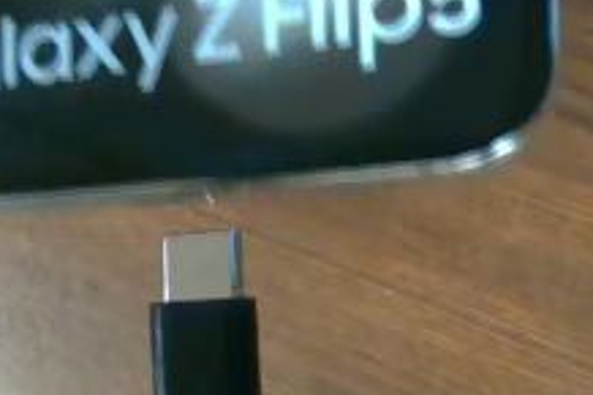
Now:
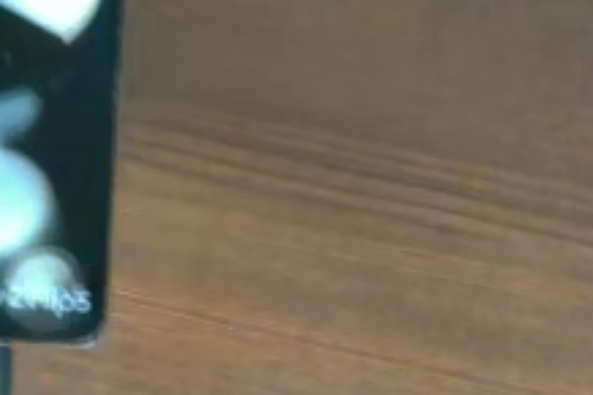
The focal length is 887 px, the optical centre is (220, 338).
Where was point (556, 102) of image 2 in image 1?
out of view
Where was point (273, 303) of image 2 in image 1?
out of view
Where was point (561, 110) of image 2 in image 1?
out of view
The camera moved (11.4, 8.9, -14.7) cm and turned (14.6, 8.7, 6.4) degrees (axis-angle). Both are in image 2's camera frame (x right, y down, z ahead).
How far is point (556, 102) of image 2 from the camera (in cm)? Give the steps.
Match in image 1: out of view, so can't triangulate
Estimated depth ≈ 42.9 cm
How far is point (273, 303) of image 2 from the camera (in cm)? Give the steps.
Match in image 1: out of view, so can't triangulate
Estimated depth ≈ 42.8 cm
